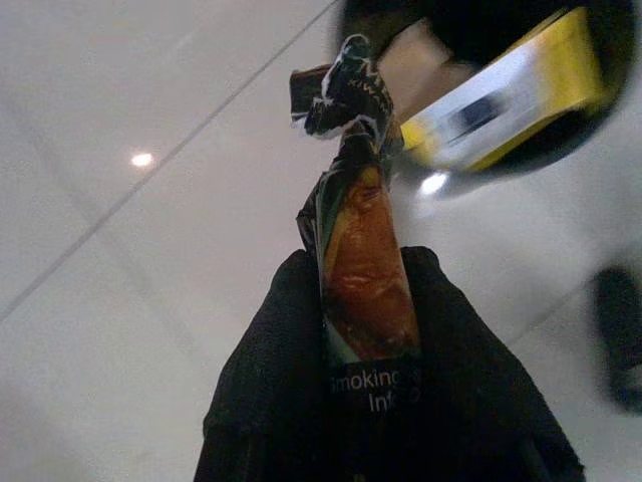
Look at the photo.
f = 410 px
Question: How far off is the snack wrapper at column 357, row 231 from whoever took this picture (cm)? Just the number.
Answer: 7.2

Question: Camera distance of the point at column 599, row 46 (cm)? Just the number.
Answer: 35.5

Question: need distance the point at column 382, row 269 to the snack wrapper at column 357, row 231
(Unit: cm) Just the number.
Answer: 0.8

